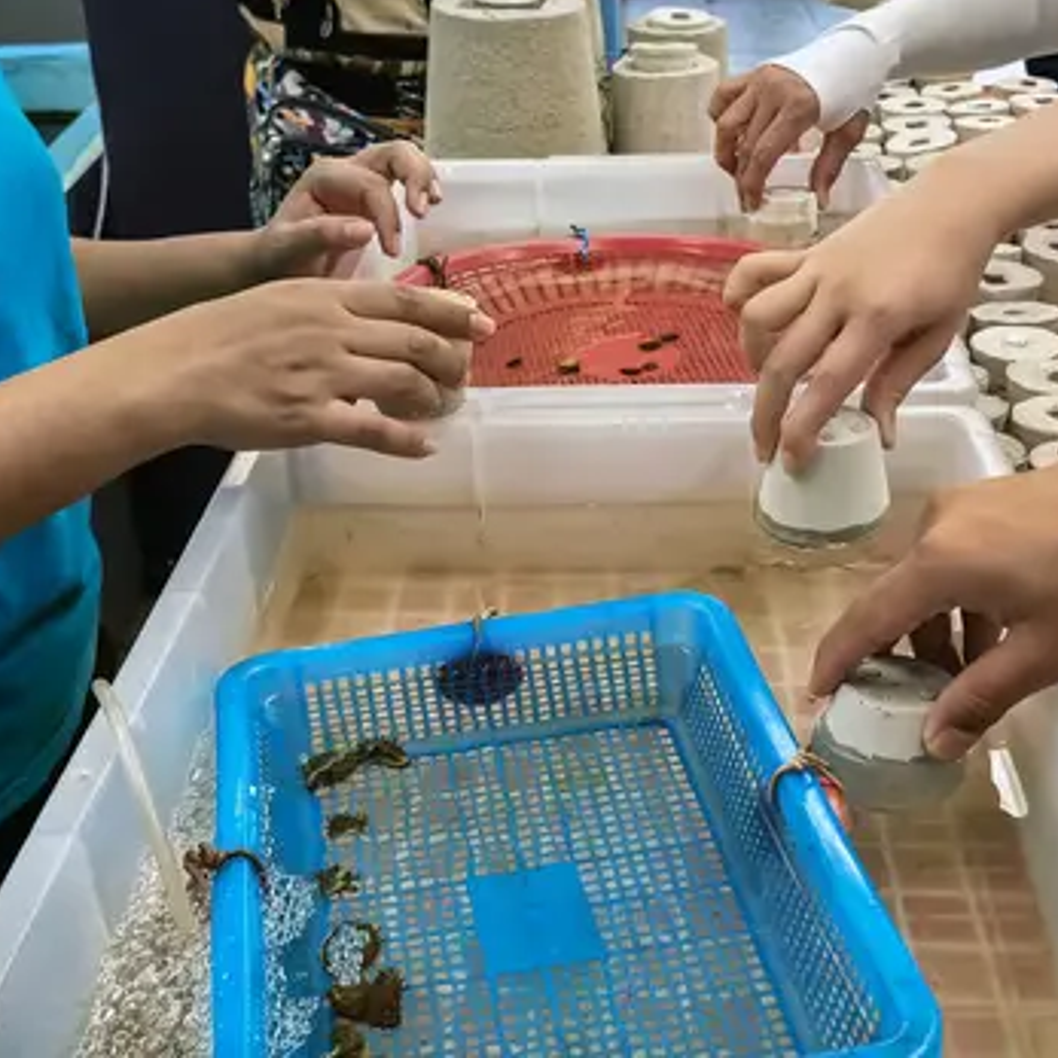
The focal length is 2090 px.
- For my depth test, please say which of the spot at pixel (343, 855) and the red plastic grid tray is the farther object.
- the red plastic grid tray
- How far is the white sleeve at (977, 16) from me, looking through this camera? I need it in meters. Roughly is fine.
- roughly 1.42 m
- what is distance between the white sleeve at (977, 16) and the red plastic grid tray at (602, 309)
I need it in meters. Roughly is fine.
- roughly 0.34 m
